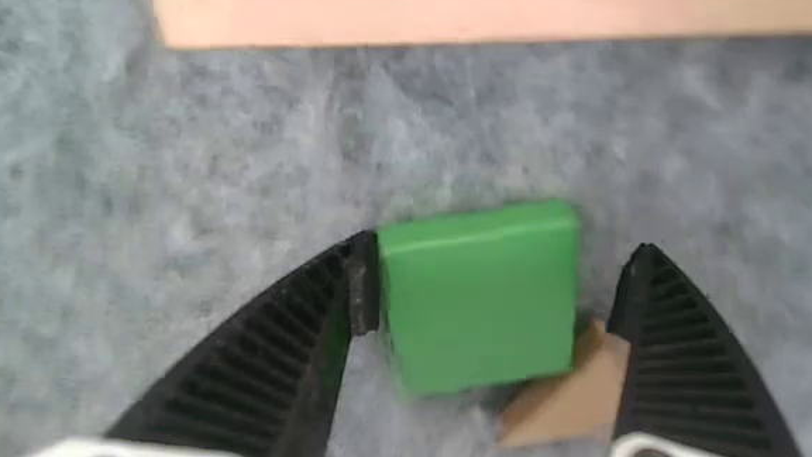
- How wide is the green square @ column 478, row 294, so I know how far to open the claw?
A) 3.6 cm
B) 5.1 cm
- A
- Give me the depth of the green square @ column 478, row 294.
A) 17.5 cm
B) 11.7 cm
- B
